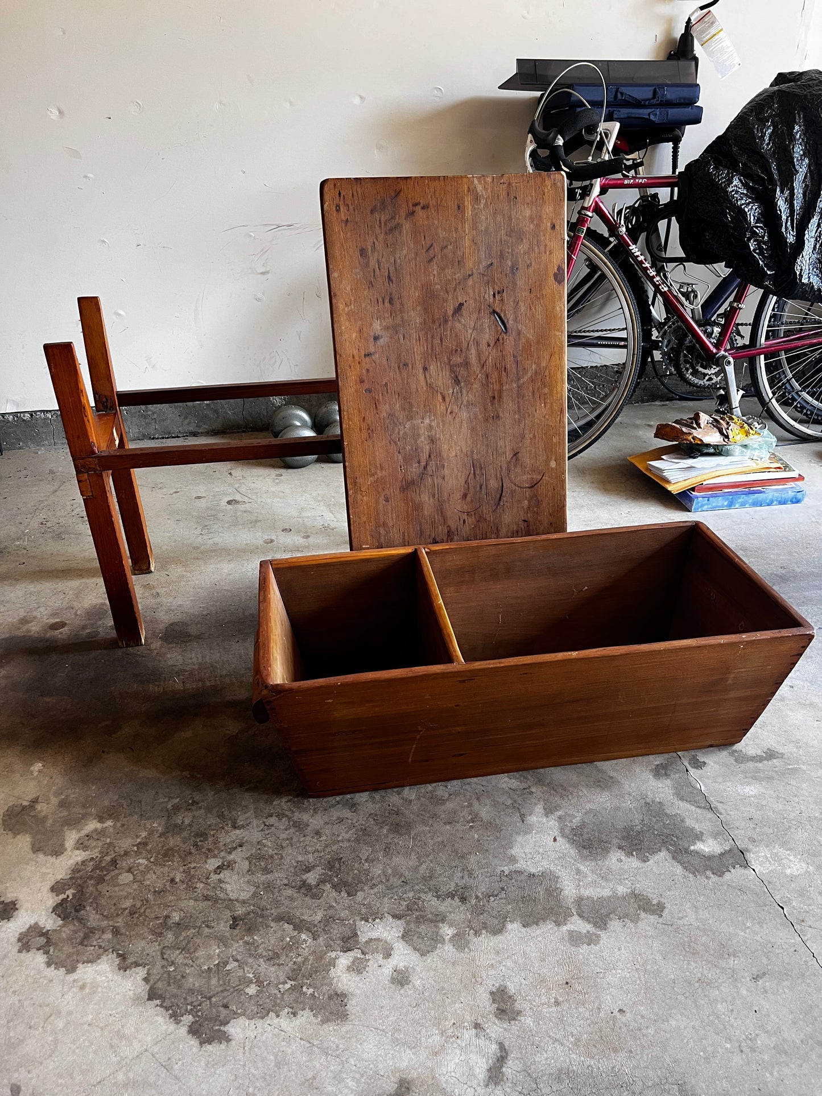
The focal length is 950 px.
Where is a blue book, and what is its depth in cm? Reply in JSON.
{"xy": [743, 497], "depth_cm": 248.9}
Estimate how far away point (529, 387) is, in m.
1.79
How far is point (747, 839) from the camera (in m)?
1.47
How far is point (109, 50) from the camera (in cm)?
261.3
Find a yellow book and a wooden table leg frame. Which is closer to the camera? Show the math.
Yellow book: at (701, 476), depth ≈ 251.9 cm
Wooden table leg frame: at (122, 462), depth ≈ 182.7 cm
Comparison: 182.7 < 251.9
Closer to the camera: wooden table leg frame
